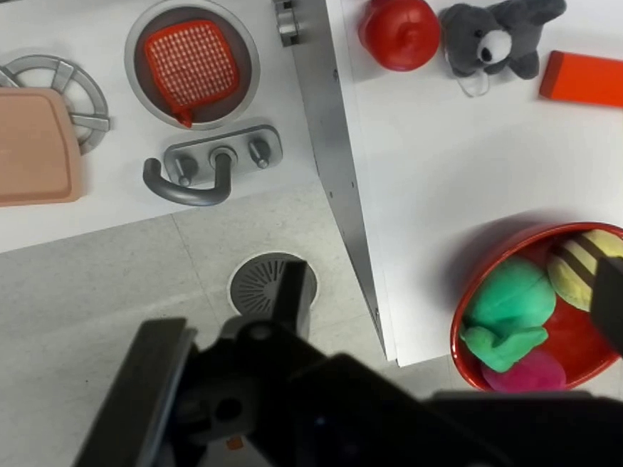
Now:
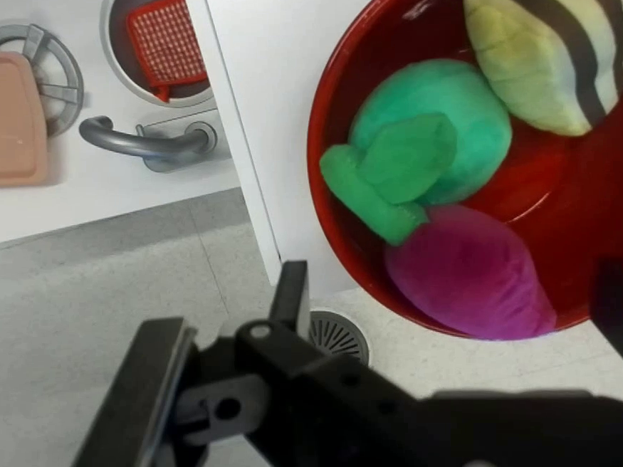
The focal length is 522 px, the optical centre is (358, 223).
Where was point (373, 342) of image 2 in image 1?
[321, 276]
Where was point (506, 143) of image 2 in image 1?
[551, 309]
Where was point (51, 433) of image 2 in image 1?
[18, 371]
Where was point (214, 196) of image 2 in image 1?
hidden
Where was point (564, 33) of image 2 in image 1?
hidden
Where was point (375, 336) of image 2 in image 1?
[323, 270]
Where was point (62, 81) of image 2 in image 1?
[88, 108]
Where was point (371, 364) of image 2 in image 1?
[318, 293]
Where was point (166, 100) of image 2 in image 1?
[188, 124]
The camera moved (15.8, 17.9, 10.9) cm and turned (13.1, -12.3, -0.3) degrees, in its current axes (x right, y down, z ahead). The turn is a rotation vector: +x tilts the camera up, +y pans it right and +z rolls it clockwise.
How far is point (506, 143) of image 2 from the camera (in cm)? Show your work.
Match in image 1: (551, 309)
Lens distortion: small
Without the rotation = (551, 309) rotated by (-13.1, 12.3, 0.3) degrees = (712, 460)
Disparity in y = 460 - 143 = 317 px
Pixels from centre = 460 - 223 = 237 px
Depth = (focal length * move down - pixels from centre * move ahead) / disparity = (522 * 17.9 - 237 * 10.9) / 317 = (9343.8 - 2583.3) / 317 = 6760.5 / 317 = 21.3 cm
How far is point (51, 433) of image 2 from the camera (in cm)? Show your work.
Match in image 1: (18, 371)
Lens distortion: small
Without the rotation = (18, 371) rotated by (-13.1, 12.3, 0.3) degrees = (137, 485)
Disparity in x = 137 - 51 = 86 px
Pixels from centre = 137 - 358 = -221 px
Depth = (focal length * move right - pixels from centre * move ahead) / disparity = (522 * 15.8 - (-221) * 10.9) / 86 = (8247.6 - (-2408.9)) / 86 = 10656.5 / 86 = 123.9 cm
